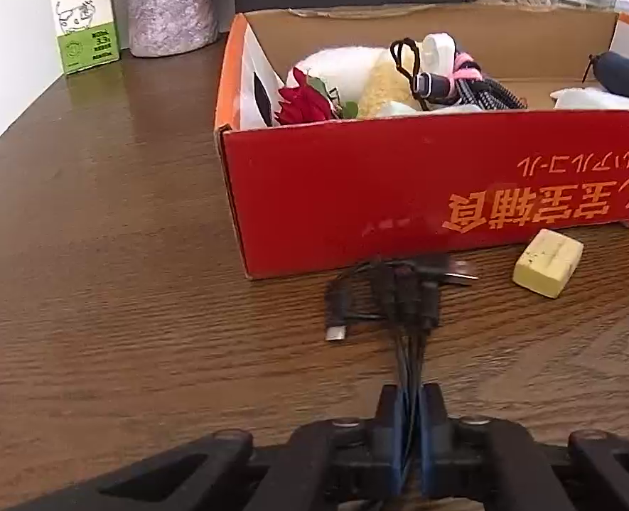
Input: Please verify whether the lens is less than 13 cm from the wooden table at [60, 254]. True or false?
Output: False
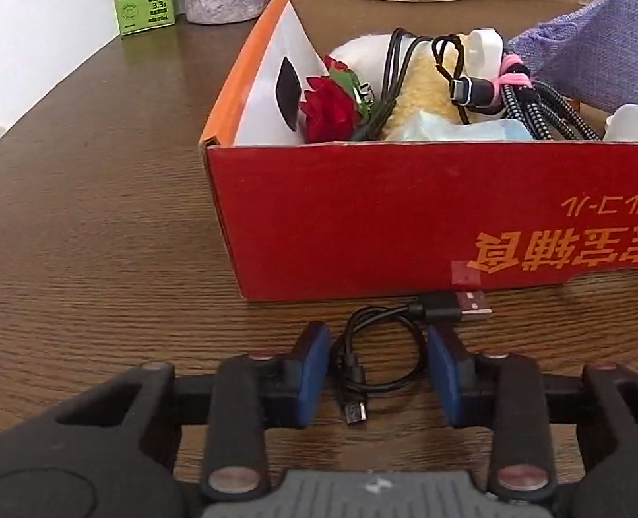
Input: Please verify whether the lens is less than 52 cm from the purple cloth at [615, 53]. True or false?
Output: True
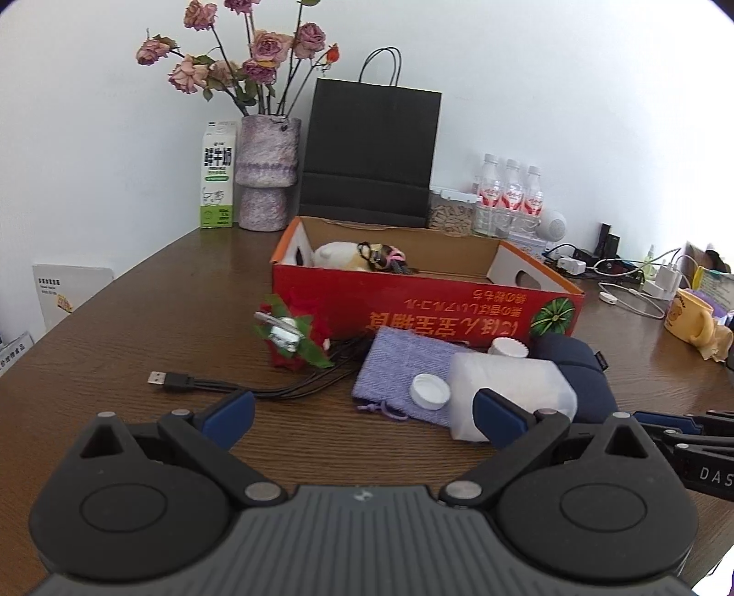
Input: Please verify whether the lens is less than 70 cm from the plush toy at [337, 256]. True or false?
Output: True
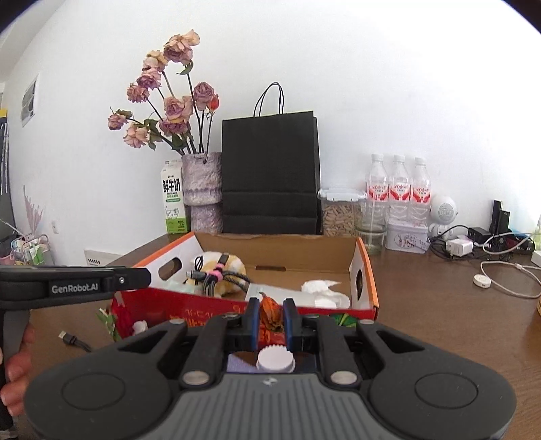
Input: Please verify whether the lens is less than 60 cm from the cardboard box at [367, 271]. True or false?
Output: True
